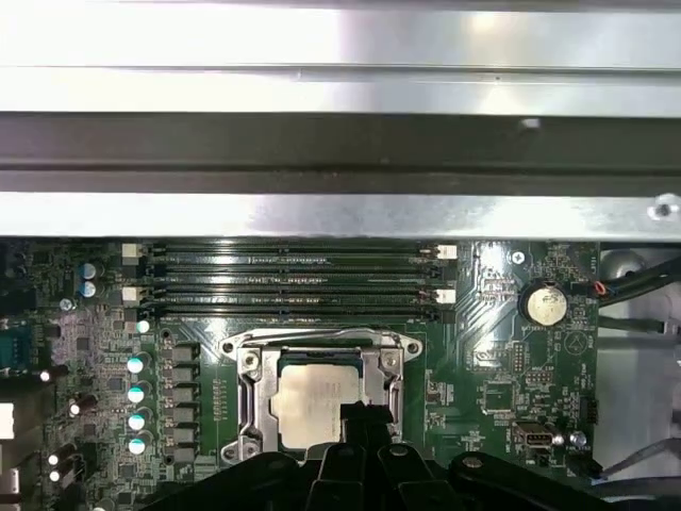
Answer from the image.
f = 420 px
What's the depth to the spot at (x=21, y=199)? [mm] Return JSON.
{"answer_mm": 64}
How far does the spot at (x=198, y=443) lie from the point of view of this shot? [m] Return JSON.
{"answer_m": 0.219}
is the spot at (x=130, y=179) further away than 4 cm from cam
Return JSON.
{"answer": true}
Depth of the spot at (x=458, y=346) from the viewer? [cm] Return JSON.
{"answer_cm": 21.9}
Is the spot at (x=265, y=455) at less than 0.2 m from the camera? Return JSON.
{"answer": true}
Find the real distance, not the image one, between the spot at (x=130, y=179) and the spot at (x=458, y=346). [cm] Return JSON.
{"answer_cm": 18.9}
